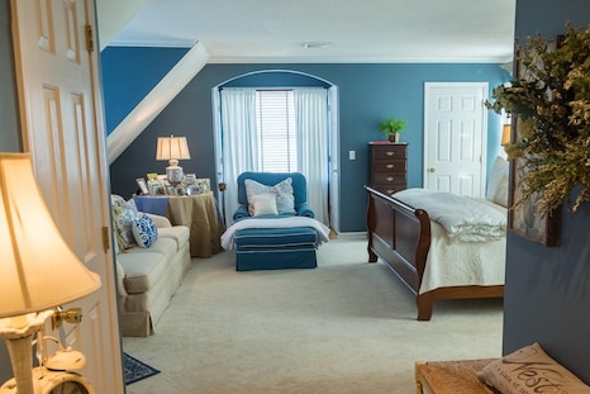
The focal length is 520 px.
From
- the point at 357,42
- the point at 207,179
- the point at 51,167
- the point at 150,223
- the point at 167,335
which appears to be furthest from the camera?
the point at 207,179

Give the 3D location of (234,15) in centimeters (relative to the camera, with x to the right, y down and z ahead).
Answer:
(-49, -150, 439)

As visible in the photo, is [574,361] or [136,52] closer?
[574,361]

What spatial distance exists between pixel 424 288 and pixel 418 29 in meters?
2.60

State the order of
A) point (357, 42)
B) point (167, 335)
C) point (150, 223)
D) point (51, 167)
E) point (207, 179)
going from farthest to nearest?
1. point (207, 179)
2. point (357, 42)
3. point (150, 223)
4. point (167, 335)
5. point (51, 167)

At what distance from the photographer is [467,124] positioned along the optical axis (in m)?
7.20

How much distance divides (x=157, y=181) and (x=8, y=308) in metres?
5.51

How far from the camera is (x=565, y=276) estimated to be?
6.16 ft

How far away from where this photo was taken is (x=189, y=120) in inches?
272

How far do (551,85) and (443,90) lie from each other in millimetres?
5694

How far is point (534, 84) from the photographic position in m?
1.77

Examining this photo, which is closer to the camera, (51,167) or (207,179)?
(51,167)

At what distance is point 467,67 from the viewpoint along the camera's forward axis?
7.14 metres

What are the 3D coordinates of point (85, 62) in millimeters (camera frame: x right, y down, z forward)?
(-820, -527, 2113)

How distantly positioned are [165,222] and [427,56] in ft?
13.2

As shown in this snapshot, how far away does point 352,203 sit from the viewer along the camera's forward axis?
719 centimetres

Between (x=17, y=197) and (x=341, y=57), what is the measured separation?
6.25 meters

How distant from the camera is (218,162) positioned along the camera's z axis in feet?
23.3

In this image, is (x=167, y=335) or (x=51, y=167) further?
(x=167, y=335)

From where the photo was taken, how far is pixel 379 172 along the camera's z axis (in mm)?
6857

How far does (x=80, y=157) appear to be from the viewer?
2013 mm

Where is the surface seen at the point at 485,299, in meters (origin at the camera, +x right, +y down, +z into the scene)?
(1.68, 0.90, 4.46)

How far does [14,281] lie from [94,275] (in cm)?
18
